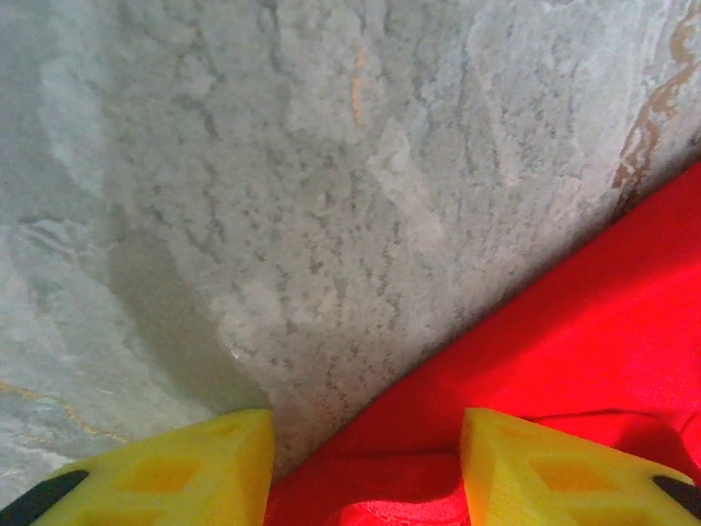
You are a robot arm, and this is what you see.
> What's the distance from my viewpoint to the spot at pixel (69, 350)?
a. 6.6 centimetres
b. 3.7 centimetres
a
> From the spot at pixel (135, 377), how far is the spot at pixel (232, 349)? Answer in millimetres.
17 millimetres.
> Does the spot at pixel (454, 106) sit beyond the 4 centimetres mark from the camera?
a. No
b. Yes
b
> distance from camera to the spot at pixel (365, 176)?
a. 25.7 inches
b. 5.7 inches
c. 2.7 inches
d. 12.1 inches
c
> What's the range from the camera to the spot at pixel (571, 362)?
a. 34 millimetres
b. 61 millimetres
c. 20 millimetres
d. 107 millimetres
d
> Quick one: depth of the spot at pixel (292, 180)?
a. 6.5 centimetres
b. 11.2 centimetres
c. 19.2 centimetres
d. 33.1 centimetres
a
